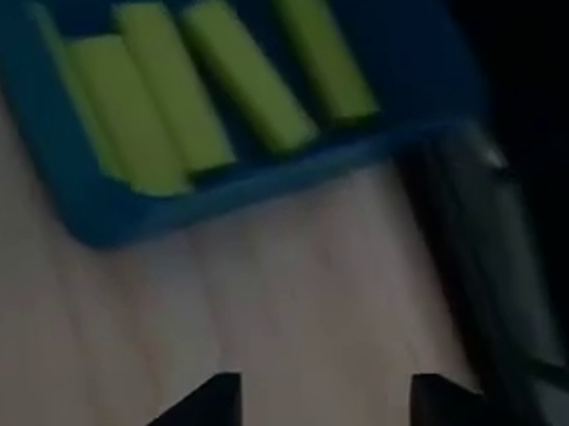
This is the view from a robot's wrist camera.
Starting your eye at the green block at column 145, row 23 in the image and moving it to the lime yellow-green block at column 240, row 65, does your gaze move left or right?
Right.
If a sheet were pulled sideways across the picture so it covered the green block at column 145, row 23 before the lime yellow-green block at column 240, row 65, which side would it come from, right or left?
Left.
